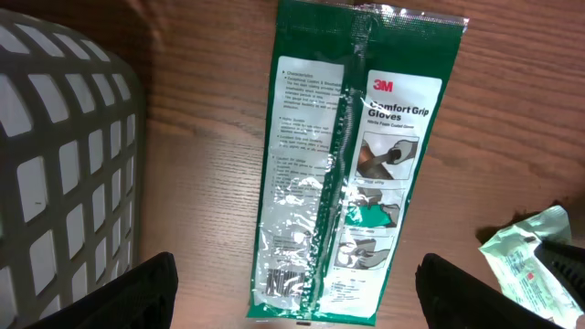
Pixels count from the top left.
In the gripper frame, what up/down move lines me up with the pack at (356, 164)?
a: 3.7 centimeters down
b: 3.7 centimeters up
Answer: a
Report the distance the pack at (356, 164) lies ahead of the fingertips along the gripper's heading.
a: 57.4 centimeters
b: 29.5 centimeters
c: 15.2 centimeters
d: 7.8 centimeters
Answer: c
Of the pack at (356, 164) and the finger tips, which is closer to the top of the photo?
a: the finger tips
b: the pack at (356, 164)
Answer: b
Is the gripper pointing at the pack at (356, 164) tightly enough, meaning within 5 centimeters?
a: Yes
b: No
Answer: b
